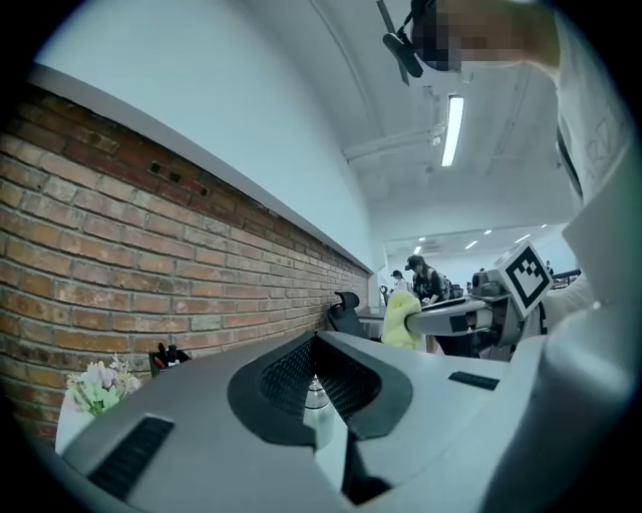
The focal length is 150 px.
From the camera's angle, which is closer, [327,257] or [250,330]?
[250,330]

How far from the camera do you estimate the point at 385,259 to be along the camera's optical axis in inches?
131.95

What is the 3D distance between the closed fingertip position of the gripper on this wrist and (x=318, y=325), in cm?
112.8

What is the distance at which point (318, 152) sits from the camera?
1097 mm

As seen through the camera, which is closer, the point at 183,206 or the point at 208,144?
the point at 208,144

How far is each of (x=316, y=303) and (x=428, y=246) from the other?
14.819 feet

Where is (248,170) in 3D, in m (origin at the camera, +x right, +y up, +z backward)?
(-0.272, 0.329, -0.493)

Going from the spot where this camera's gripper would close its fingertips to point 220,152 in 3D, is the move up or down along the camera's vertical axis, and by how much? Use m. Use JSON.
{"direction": "up", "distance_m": 0.400}

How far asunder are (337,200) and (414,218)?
2521mm

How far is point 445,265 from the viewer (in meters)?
3.92

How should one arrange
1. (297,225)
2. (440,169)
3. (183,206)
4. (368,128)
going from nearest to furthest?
(183,206)
(297,225)
(368,128)
(440,169)

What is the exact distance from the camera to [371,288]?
314.8 centimetres

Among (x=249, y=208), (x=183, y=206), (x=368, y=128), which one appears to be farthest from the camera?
(x=368, y=128)

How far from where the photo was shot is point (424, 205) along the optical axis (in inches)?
113.66

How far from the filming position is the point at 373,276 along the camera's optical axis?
3180mm

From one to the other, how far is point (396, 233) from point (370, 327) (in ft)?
6.91

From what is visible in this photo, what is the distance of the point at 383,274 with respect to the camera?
139.63 inches

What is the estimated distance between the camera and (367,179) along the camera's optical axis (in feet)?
9.09

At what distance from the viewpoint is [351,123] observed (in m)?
1.69

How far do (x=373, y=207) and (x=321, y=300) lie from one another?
2.94 m

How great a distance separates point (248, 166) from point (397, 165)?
282.0 centimetres

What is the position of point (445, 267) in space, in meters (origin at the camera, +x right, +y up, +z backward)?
(3.885, -0.283, -3.920)

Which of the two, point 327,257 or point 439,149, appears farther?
point 439,149

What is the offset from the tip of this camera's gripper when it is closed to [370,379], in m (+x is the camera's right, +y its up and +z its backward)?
(0.015, -0.002, 0.054)

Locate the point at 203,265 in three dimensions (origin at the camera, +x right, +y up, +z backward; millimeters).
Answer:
(-414, -25, -457)

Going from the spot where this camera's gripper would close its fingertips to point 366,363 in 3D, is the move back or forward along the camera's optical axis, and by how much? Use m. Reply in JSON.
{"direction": "back", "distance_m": 0.048}

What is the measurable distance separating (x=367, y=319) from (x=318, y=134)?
197.6cm
